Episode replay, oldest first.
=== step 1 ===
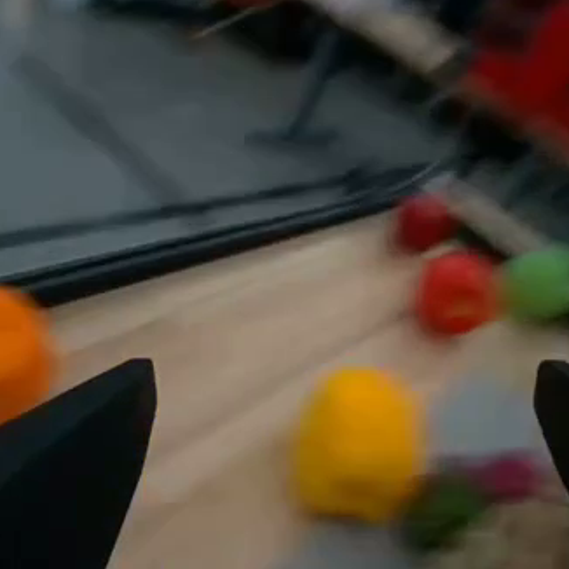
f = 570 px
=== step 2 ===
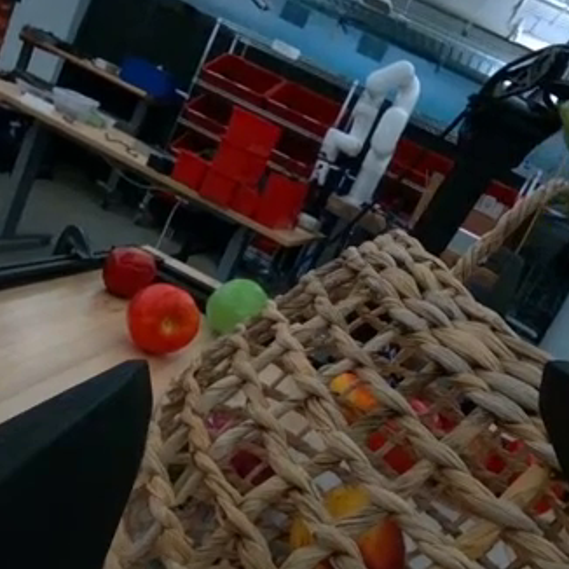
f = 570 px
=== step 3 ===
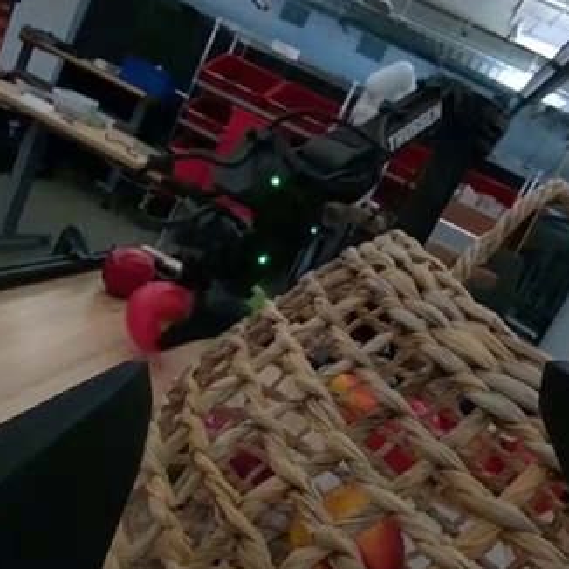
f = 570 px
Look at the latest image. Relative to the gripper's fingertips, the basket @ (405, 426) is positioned two centimetres right, four centimetres down and four centimetres forward.
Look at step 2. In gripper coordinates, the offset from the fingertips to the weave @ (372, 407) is one centimetre right, four centimetres down and five centimetres forward.
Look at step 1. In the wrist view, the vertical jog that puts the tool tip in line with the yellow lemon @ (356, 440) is twelve centimetres down.
